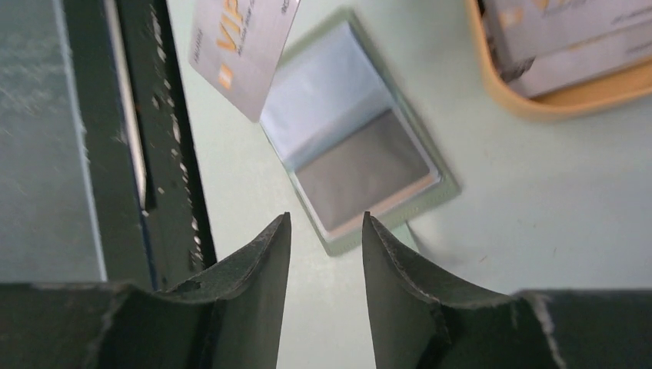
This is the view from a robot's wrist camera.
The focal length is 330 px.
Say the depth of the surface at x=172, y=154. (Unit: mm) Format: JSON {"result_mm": 304}
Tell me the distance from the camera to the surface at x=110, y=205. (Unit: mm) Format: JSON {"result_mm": 326}
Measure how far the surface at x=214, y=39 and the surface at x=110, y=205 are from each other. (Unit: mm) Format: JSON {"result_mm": 250}
